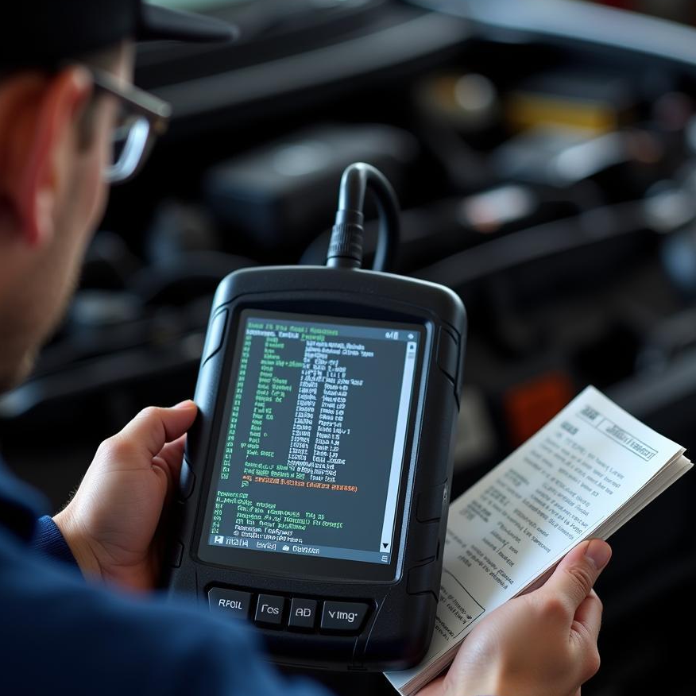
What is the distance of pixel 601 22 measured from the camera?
2.11 metres

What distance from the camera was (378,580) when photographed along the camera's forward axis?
2.64 feet

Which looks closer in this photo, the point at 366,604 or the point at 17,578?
the point at 17,578

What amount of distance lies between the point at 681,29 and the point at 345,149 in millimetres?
765

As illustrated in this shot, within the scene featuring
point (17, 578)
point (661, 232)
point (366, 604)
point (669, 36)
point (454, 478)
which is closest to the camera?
point (17, 578)

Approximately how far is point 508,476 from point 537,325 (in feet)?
2.02

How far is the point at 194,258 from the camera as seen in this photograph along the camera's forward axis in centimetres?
149

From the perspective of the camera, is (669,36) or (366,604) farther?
(669,36)

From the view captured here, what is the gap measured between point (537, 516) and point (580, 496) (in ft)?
0.12

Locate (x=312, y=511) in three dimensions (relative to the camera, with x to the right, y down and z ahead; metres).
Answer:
(-0.03, 0.12, 0.83)

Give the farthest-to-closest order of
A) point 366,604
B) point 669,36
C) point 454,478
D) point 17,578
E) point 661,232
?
point 669,36, point 661,232, point 454,478, point 366,604, point 17,578

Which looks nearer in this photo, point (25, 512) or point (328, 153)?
point (25, 512)

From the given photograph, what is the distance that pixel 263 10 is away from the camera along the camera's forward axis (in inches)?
78.1

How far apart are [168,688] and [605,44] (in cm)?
177

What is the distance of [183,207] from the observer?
1.68m

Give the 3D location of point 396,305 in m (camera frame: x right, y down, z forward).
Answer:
(0.04, -0.03, 0.85)

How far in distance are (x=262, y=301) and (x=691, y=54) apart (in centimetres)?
136

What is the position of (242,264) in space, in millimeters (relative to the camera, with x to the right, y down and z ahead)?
(-138, -109, 1492)

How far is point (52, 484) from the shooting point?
118 centimetres

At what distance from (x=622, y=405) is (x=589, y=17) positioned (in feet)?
3.70

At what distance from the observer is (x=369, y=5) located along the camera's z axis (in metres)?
2.11

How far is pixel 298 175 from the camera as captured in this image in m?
1.66

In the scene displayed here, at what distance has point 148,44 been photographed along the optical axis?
71.9 inches
